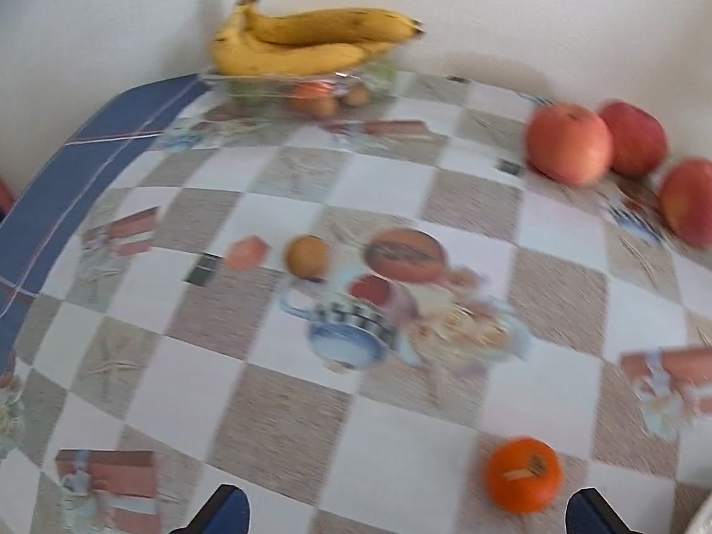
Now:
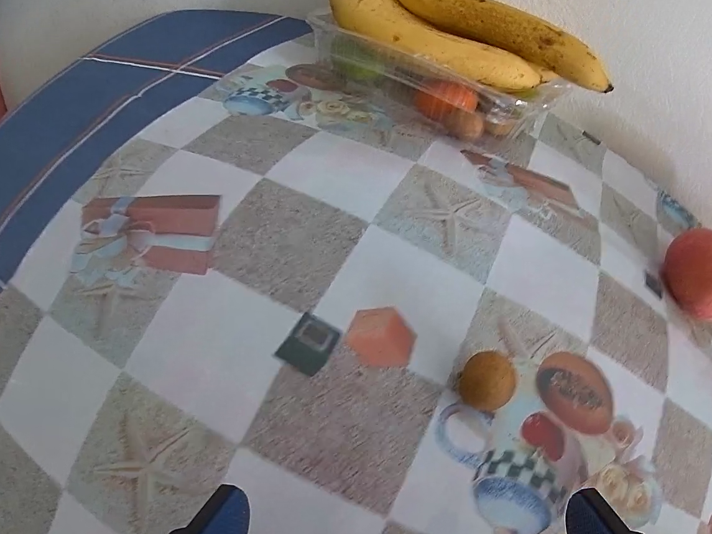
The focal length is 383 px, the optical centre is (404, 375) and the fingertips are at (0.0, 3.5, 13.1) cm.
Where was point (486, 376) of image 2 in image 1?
[302, 255]
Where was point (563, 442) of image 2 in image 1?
[390, 292]
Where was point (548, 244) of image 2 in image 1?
[383, 163]
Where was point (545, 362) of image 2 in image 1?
[373, 240]
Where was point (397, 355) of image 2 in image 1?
[255, 261]
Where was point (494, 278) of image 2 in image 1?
[330, 197]
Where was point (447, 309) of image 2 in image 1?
[291, 226]
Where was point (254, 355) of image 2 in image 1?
[172, 284]
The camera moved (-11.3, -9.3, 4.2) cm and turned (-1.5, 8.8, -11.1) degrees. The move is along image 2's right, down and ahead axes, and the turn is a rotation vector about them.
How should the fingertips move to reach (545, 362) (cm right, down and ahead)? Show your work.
Same point in image 1: (373, 240)
Lens distortion: small
Corrected for the turn = (373, 240) rotated by (1.5, -8.8, 11.1) degrees = (341, 217)
Parallax in x = 341 - 545 = -204 px
Pixels from centre = 341 - 404 = -63 px
Depth = (focal length × move right - pixels from centre × move ahead) / parallax = (383 × (-11.3) - (-63) × 4.2) / (-204) = (-4327.9 - (-264.6)) / (-204) = -4063.3 / (-204) = 19.9 cm
Right of the camera ≈ 7.7 cm
Down from the camera ≈ -0.7 cm
Offset = (right, down, depth) - fingertips = (7.7, -0.7, 19.9) - (0.0, 3.5, 13.1) = (7.7, -4.2, 6.8) cm
If I closed now, would that point be between the fingertips? no
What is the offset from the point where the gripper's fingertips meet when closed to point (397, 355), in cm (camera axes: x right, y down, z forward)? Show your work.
Same point in image 1: (255, 261)
Lens distortion: too large to triangulate
Estimated depth ≈ 17.2 cm
Right of the camera = (x - centre x) × depth / focal length = (397 - 404) × 17.2 / 383 = -0.3 cm
Down from the camera = (y - centre y) × depth / focal length = (355 - 375) × 17.2 / 383 = -0.9 cm
Offset = (right, down, depth) - fingertips = (-0.3, -0.9, 17.2) - (0.0, 3.5, 13.1) = (-0.3, -4.4, 4.1) cm
If I closed now, would that point be between the fingertips? no
